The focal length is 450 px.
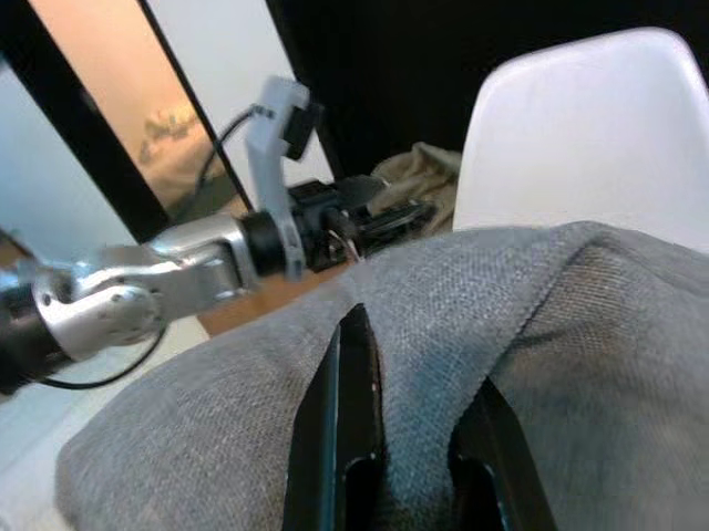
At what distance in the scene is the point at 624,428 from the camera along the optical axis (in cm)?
9.8

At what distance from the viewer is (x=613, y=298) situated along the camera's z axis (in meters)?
0.093

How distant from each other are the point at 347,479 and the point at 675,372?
0.077 meters

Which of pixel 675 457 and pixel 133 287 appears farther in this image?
pixel 133 287

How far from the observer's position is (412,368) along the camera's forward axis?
72mm

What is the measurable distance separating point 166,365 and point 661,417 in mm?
119

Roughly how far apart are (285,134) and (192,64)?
0.867m

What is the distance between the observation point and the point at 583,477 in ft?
0.319

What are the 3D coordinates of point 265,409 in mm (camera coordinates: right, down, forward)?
(-19, 31, 94)

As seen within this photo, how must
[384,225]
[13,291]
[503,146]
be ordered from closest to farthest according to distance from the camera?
1. [13,291]
2. [384,225]
3. [503,146]

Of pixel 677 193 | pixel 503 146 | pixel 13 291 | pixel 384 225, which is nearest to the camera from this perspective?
pixel 13 291

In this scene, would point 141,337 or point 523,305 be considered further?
point 141,337

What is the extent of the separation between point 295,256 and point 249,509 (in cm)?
22.7

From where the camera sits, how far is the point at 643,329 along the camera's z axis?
0.309 feet

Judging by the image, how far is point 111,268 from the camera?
251 mm

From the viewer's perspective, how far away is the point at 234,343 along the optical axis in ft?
0.393

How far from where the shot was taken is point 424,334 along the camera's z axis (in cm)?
7.4

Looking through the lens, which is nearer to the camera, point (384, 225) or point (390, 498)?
point (390, 498)

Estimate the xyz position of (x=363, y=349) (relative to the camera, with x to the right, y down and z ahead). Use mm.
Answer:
(2, 16, 80)

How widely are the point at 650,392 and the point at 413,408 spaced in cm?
6.1

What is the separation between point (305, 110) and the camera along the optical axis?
274 millimetres

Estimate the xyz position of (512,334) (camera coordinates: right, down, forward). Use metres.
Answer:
(0.026, 0.012, 0.073)
